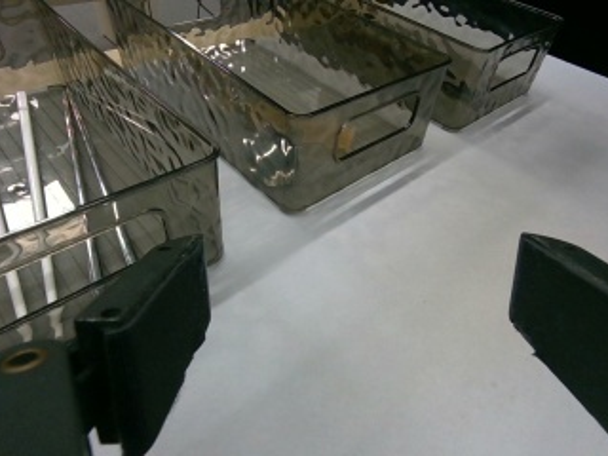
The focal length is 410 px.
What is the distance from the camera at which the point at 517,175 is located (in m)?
0.330

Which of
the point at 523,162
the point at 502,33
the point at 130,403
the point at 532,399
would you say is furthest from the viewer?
the point at 502,33

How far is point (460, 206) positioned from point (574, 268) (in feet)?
0.767

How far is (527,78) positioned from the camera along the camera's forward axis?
412 mm

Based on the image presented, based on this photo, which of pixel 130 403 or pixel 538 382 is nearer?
pixel 130 403

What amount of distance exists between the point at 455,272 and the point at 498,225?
6.3 centimetres

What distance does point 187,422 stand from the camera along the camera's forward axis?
0.605ft

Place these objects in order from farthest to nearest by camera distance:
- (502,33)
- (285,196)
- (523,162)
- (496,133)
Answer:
(502,33) > (496,133) > (523,162) > (285,196)

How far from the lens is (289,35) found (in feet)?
1.396

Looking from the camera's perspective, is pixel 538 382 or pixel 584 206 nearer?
pixel 538 382

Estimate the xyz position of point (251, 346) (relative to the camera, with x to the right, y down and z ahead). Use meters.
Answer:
(-0.026, 0.061, 0.212)

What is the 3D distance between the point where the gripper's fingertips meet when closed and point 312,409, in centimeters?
11.0

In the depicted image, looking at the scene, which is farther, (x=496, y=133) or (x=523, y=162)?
(x=496, y=133)

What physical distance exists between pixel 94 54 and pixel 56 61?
4.72 inches

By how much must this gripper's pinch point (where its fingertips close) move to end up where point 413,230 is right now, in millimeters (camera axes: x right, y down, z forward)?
(58, -6, 165)

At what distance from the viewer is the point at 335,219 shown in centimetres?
28.1

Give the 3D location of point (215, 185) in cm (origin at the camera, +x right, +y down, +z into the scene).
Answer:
(-4.4, -2.1, 20.8)

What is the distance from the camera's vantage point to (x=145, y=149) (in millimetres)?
279

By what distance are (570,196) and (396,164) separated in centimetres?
14.2

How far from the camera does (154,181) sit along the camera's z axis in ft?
0.594

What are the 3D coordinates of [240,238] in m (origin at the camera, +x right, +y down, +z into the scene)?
(-0.040, 0.007, 0.264)

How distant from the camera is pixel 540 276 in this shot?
8.4 centimetres

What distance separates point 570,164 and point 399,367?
0.264 metres

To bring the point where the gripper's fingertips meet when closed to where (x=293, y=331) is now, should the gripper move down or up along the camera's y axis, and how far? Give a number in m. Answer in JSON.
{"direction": "down", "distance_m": 0.047}

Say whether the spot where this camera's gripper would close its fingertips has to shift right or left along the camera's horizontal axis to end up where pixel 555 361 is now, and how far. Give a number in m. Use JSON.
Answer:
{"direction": "right", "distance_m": 0.035}

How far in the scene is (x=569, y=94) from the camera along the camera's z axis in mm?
445
